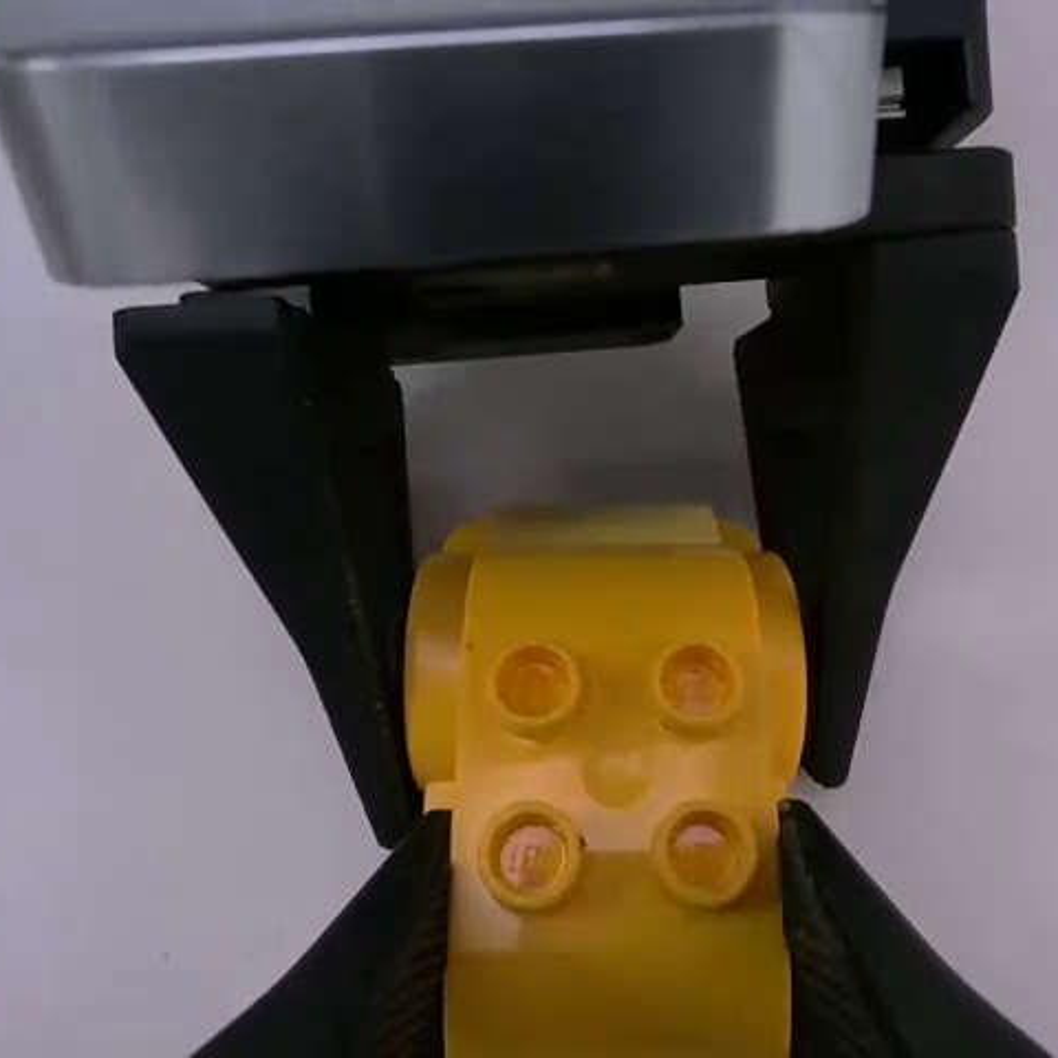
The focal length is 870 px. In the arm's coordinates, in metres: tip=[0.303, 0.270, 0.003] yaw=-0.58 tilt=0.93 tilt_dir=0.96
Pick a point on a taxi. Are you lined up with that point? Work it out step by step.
Taxi: pixel (616, 761)
Spot straight below the gripper: (615, 856)
Offset right in the image ~ 0.000 m
Offset up in the image ~ 0.007 m
Image right, in the arm's axes = (cos(yaw), sin(yaw)) = (cos(-0.58), sin(-0.58)) = (0.836, -0.548)
Image up, in the arm's axes = (-sin(yaw), cos(yaw)) = (0.548, 0.836)
Move = offset right * image right + offset up * image up = 0.000 * (0.836, -0.548) + 0.007 * (0.548, 0.836) = (0.004, 0.006) m
New position = tip + move = (0.303, 0.270) + (0.004, 0.006) = (0.307, 0.276) m
Length of the move = sqrt(0.004**2 + 0.006**2) = 0.007 m
Lined up (within 0.02 m)? 0.007 < 0.02, so yes
